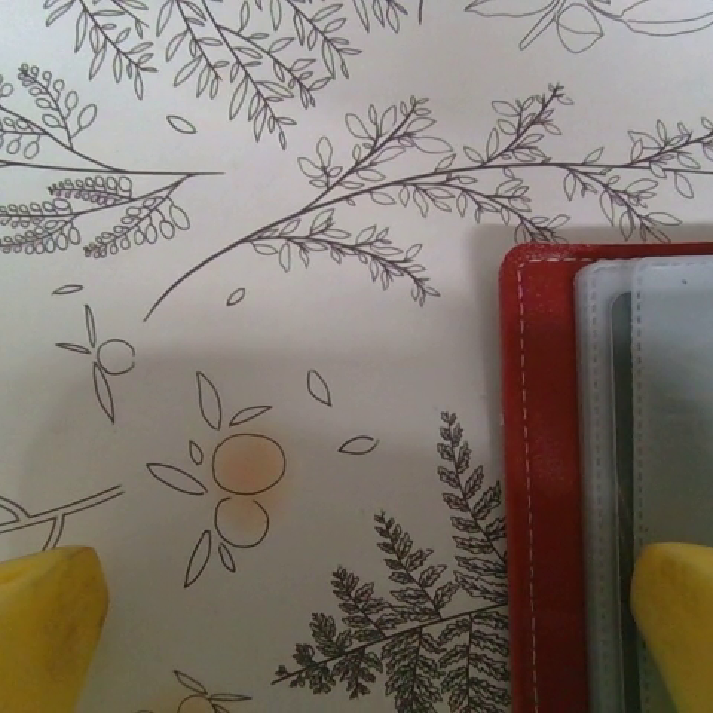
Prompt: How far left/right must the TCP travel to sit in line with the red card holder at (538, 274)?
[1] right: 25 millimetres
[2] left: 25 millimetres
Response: 1

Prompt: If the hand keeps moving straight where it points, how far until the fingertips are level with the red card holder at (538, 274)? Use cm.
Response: 2.3 centimetres.

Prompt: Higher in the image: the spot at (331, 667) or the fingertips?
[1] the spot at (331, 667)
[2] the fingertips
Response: 2

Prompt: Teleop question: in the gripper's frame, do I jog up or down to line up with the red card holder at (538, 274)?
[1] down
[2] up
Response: 2

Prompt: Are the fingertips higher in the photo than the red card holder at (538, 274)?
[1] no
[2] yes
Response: 1

